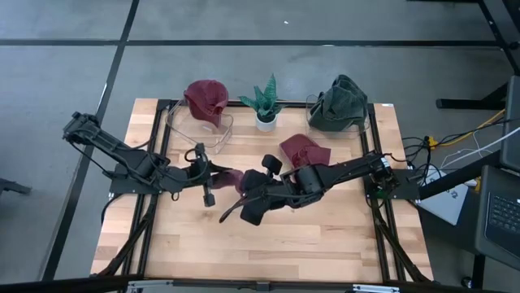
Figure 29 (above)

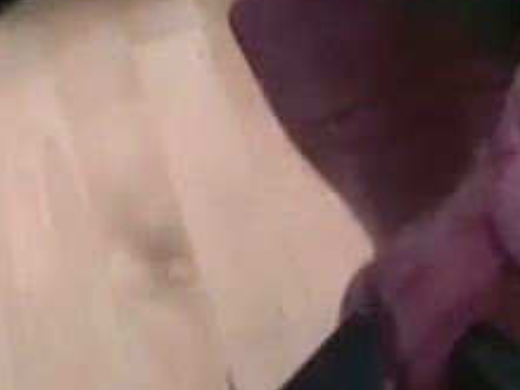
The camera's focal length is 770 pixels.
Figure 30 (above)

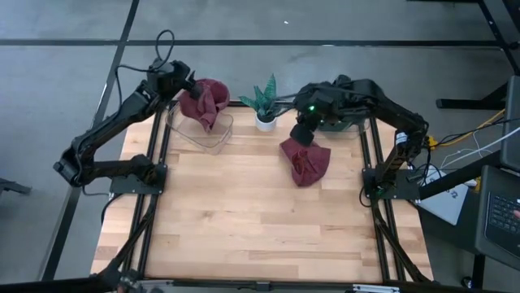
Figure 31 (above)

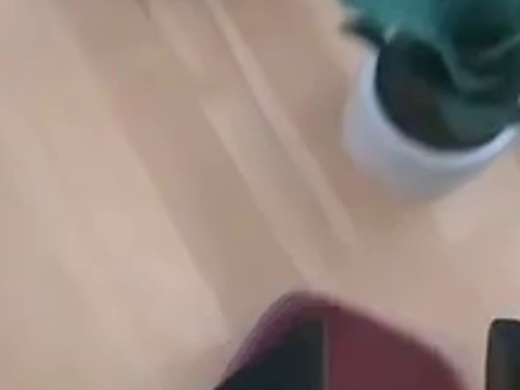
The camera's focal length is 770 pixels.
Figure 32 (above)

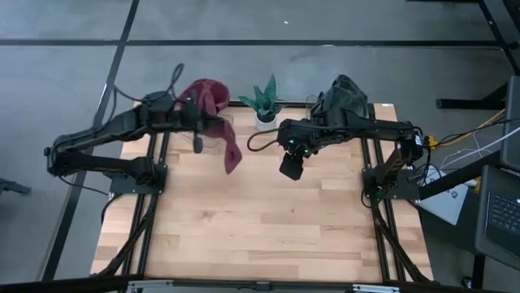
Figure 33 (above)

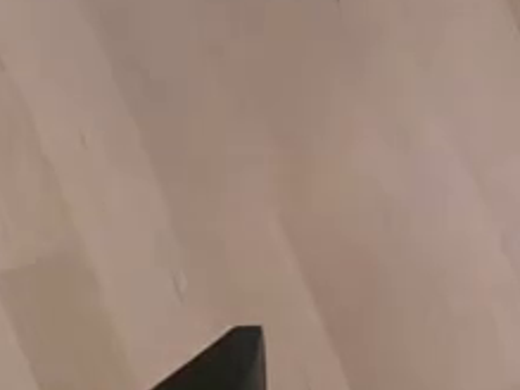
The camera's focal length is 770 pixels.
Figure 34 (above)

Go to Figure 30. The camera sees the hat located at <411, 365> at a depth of 10 centimeters.
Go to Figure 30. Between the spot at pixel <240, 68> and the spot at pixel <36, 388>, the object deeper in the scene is the spot at pixel <240, 68>.
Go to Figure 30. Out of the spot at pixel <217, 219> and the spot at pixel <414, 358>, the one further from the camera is the spot at pixel <217, 219>.
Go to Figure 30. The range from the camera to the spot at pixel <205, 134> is 46 centimeters.
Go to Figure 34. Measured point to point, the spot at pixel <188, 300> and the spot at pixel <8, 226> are 10 centimeters apart.
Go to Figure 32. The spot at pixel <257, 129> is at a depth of 49 centimeters.
